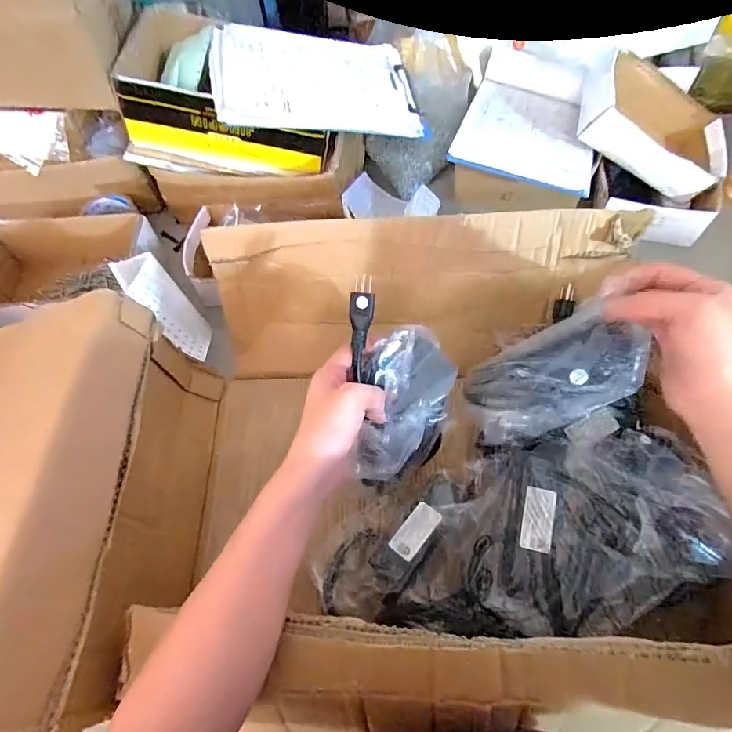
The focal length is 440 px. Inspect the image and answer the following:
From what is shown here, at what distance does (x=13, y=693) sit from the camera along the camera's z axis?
299 millimetres

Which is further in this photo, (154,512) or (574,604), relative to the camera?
(154,512)

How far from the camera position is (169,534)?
479 millimetres

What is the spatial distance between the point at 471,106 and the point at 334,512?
692 millimetres

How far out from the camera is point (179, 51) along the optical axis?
2.335 feet

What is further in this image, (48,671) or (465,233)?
(465,233)

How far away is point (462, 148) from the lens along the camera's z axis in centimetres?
68.5

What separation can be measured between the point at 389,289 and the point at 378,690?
41.8 centimetres

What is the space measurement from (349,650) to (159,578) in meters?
0.218

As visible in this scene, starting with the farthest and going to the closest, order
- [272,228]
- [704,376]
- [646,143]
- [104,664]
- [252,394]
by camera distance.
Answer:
1. [646,143]
2. [252,394]
3. [272,228]
4. [104,664]
5. [704,376]

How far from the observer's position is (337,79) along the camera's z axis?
0.706 meters

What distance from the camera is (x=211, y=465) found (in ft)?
1.846

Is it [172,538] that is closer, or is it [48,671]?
[48,671]

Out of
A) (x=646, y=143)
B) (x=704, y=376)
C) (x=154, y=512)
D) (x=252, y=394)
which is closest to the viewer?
(x=704, y=376)

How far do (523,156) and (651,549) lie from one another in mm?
571

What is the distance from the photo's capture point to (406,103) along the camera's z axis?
0.711 meters

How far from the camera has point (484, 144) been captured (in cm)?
69.5

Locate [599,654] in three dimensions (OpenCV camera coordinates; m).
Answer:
(0.165, 0.203, 0.313)

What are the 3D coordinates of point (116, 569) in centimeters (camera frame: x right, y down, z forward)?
(-22.8, 18.6, 40.6)

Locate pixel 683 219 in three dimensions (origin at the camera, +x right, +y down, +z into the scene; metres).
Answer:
(0.489, -0.225, 0.684)

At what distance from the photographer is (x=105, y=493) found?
382 mm

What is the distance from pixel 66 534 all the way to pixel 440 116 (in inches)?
32.11

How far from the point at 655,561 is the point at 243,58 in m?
0.824
